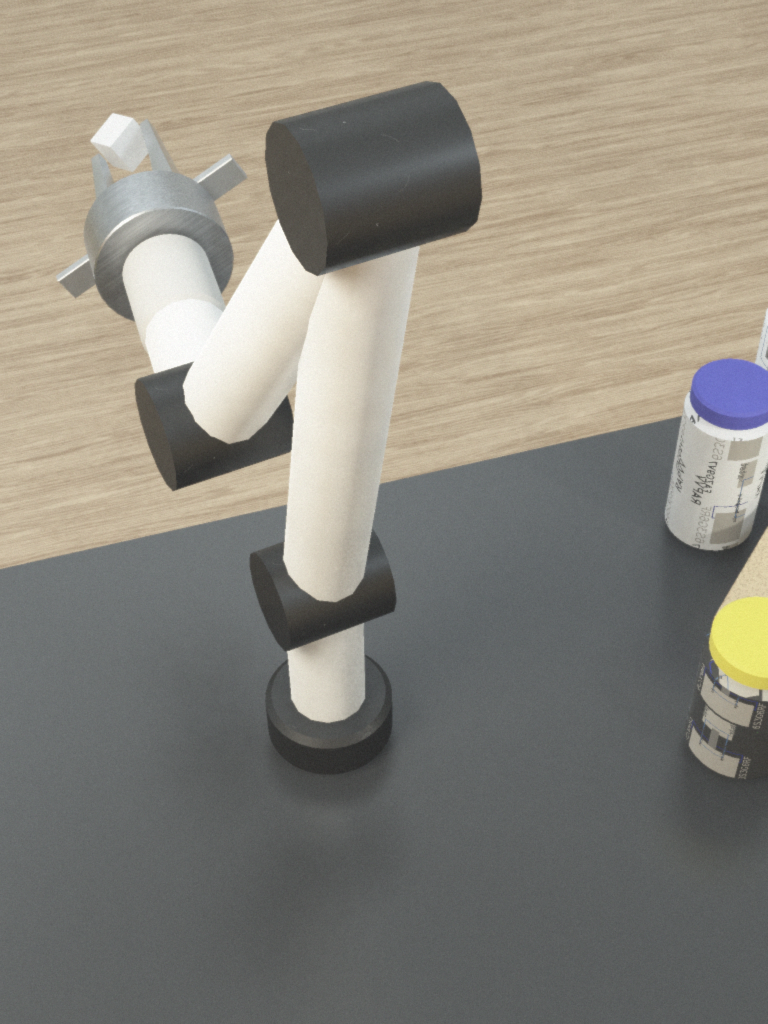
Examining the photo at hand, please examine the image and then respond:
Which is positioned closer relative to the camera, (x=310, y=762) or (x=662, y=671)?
(x=310, y=762)

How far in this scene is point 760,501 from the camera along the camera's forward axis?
1.092 meters

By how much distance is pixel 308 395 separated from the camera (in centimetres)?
68.8

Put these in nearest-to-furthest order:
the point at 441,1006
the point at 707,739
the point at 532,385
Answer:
the point at 441,1006 → the point at 707,739 → the point at 532,385

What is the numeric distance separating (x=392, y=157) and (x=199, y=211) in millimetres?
314

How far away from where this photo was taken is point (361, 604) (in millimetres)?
846

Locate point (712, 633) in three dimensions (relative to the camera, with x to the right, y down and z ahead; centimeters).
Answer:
(18.6, 6.9, 88.1)

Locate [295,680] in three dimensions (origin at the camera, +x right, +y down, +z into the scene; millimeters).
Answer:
(-52, 98, 907)

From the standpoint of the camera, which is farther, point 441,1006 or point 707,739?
point 707,739

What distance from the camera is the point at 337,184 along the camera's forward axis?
1.823 ft

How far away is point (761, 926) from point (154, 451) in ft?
1.400

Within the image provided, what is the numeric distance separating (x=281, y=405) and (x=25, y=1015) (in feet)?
1.182

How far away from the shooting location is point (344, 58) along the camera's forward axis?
2847mm

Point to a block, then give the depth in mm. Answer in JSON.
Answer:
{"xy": [121, 142], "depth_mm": 953}

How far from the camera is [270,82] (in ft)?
9.164

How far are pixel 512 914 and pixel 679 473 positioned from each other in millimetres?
320

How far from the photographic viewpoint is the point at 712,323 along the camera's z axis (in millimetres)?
2321

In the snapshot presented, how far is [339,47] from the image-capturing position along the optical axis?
287.4cm
